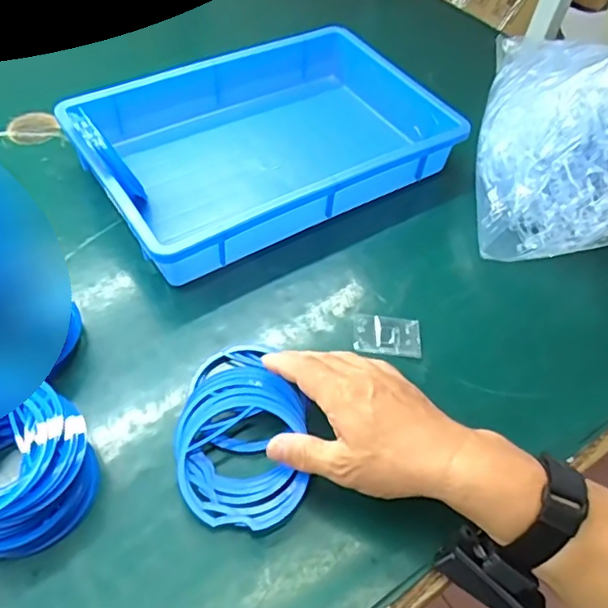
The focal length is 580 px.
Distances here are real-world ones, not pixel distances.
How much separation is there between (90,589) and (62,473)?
7.6 cm

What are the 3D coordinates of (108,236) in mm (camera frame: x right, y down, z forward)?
(-190, -65, 561)

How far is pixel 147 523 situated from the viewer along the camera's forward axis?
1.306 ft

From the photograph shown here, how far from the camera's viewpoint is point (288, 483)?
41.4cm

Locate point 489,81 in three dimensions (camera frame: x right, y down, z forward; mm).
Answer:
(239, -286, 741)

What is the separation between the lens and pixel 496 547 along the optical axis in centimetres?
36.3

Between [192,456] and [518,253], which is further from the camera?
[518,253]

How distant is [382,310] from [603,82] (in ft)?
0.907

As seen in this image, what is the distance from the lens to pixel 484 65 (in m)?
0.775

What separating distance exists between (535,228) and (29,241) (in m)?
0.496

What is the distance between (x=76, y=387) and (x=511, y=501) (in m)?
0.332

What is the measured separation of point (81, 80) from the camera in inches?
34.01

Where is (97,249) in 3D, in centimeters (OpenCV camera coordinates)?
(-19.8, -5.2, 55.1)

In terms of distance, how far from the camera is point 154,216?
0.589 m

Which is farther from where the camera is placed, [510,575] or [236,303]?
[236,303]

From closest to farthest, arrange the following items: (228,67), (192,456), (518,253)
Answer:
(192,456), (518,253), (228,67)

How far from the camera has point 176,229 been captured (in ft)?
1.910

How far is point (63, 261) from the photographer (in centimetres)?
53.8

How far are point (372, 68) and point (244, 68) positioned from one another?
0.153m

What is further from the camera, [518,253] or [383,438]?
[518,253]

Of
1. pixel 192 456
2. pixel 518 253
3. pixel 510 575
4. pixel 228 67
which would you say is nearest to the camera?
pixel 510 575

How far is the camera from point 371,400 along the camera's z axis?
382 mm

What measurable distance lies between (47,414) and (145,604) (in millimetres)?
140
